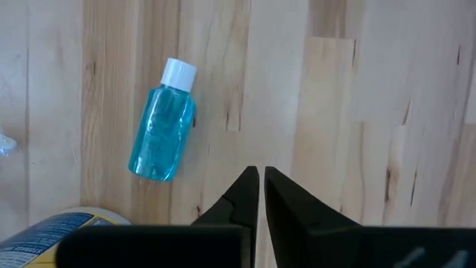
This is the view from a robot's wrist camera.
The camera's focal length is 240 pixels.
The sideways correction needed to align the end effector with the blue bottle is sixty-six millimetres left.
Measured along the approach axis, the fingertips are short of the blue bottle by seventy-two millimetres.
